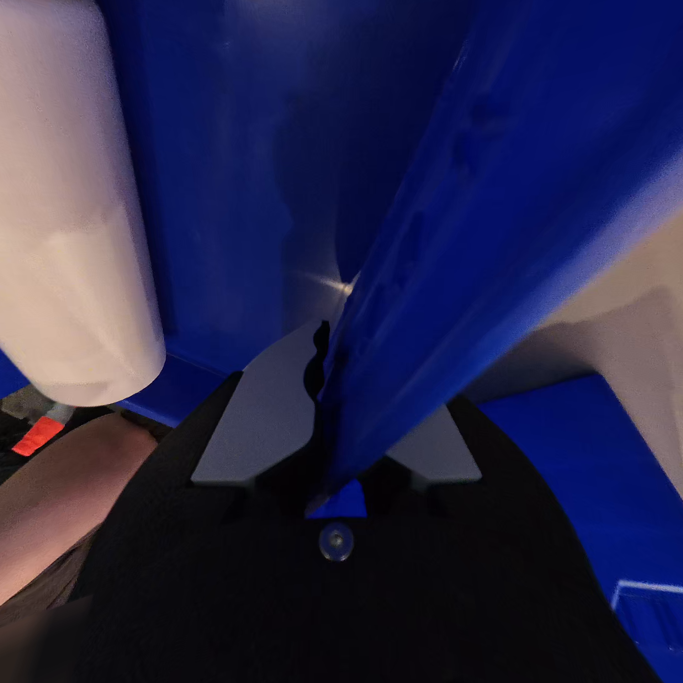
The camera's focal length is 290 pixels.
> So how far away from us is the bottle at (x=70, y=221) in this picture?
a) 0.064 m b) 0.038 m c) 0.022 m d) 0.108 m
d) 0.108 m
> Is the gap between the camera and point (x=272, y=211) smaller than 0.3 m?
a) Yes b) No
a) Yes
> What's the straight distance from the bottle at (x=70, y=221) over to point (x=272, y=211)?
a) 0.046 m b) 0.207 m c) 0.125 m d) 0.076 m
d) 0.076 m
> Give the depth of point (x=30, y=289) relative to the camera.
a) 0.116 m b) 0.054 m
a) 0.116 m
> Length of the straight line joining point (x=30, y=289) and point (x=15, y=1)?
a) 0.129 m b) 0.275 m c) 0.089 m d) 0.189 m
c) 0.089 m
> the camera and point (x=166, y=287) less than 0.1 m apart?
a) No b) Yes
a) No
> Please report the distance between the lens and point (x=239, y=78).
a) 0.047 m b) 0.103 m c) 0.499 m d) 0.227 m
b) 0.103 m
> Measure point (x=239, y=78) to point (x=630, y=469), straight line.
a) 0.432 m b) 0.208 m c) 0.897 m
b) 0.208 m
